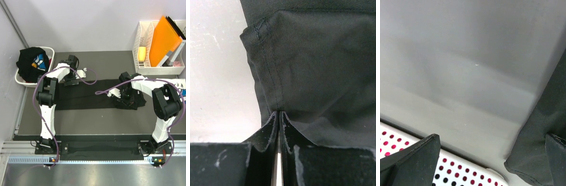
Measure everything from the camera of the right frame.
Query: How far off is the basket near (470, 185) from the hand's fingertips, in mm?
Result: 117 mm.
